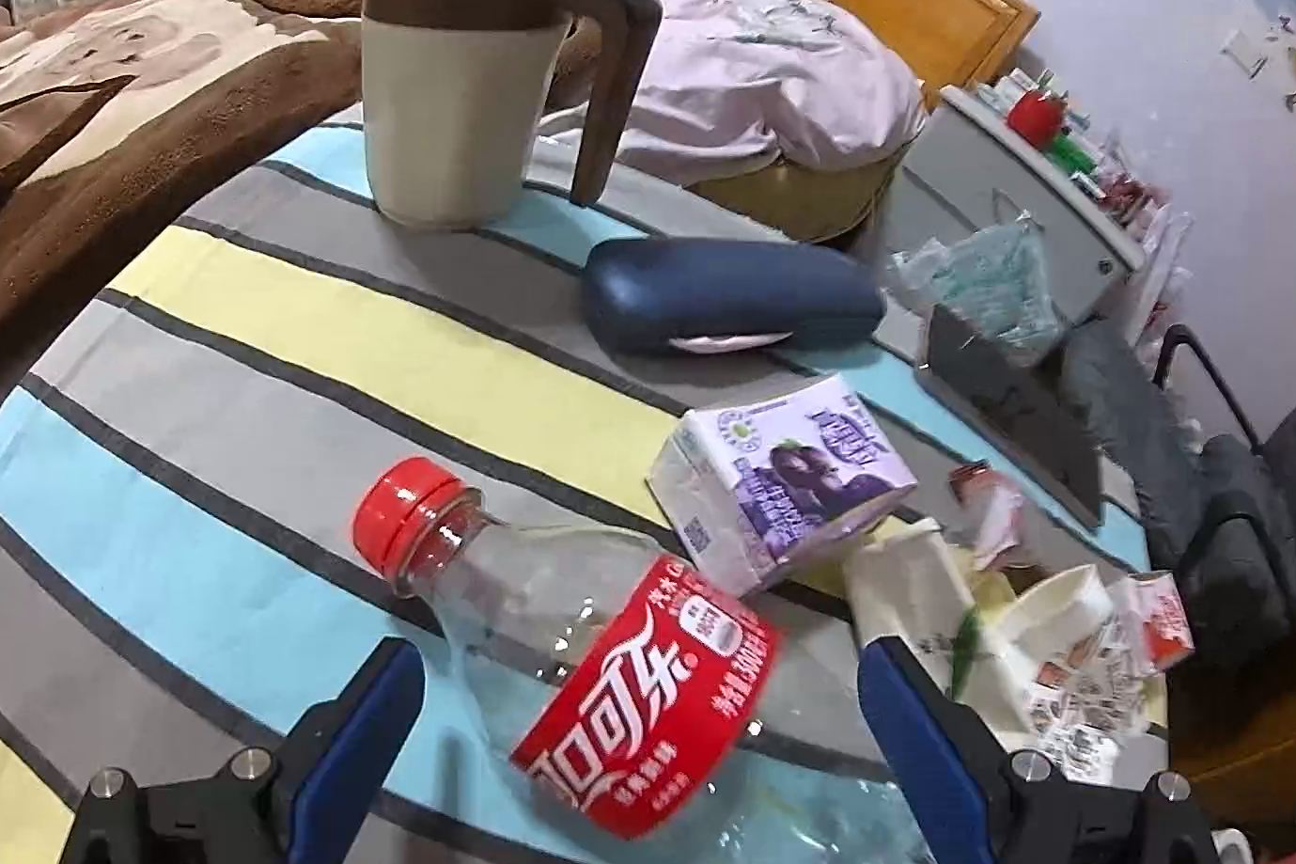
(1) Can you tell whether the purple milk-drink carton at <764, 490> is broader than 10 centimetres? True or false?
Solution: False.
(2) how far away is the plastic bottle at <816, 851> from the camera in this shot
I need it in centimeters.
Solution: 13.6 centimetres.
